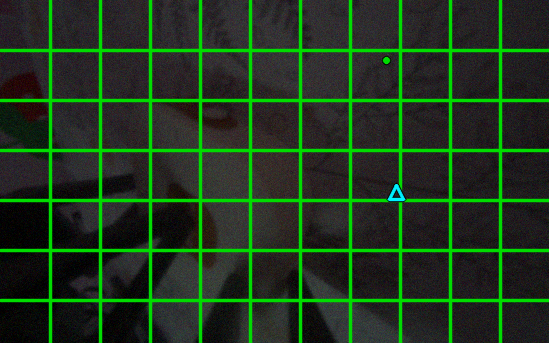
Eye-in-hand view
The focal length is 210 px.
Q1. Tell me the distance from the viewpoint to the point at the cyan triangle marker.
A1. 2.9 in

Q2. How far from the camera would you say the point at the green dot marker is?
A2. 2.5 in

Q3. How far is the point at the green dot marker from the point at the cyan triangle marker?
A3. 1.5 in

